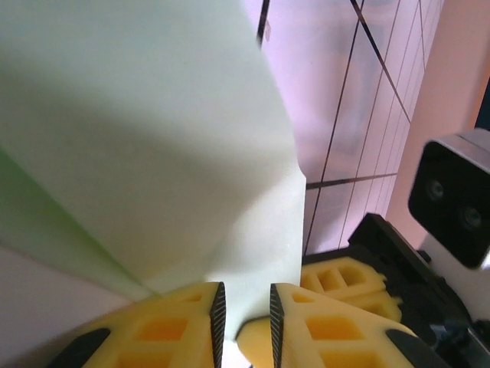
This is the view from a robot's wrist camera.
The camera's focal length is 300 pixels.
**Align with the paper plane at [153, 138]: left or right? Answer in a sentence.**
To reach the paper plane at [153, 138], the hand has to go left.

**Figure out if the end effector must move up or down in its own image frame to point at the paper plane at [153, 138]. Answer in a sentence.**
To point straight at the paper plane at [153, 138], the robot's hand shifts in its camera picture up.

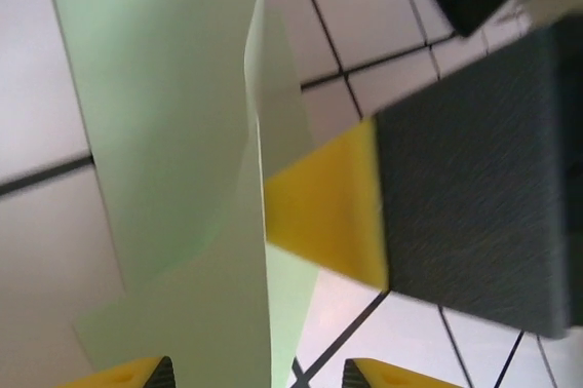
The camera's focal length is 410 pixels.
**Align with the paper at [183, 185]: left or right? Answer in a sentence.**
To reach the paper at [183, 185], the hand has to go left.

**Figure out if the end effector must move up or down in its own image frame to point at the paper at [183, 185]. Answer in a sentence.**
To point straight at the paper at [183, 185], the robot's hand shifts in its camera picture up.

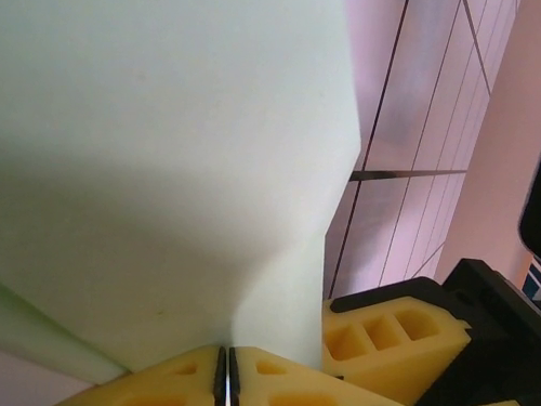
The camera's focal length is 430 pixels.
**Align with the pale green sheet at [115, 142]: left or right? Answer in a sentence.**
To reach the pale green sheet at [115, 142], the hand has to go left.

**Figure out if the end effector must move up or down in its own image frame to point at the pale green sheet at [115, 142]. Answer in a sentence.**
To point straight at the pale green sheet at [115, 142], the robot's hand shifts in its camera picture up.

